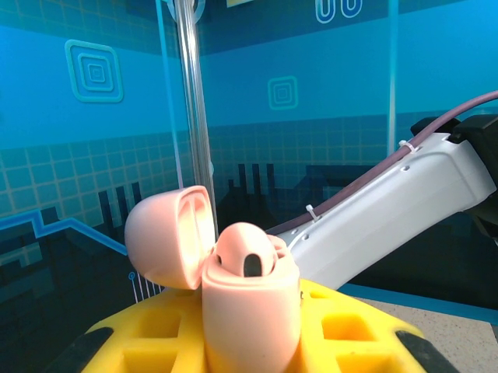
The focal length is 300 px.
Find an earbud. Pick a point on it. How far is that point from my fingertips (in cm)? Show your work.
Where the fingertips would meet: pixel (253, 297), depth: about 9.3 cm
Earbud: pixel (246, 252), depth: about 6.3 cm
Ahead = object depth - fingertip depth = 6.3 - 9.3 = -3.0 cm
Right of the fingertips: about -0.2 cm
Down from the fingertips: about -2.0 cm
Straight-line distance = sqrt(ahead^2 + right^2 + down^2) = sqrt((-3.0)^2 + (-0.2)^2 + (-2.0)^2) = 3.6 cm
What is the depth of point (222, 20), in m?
0.771
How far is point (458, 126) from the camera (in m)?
0.229
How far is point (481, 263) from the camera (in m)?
0.614
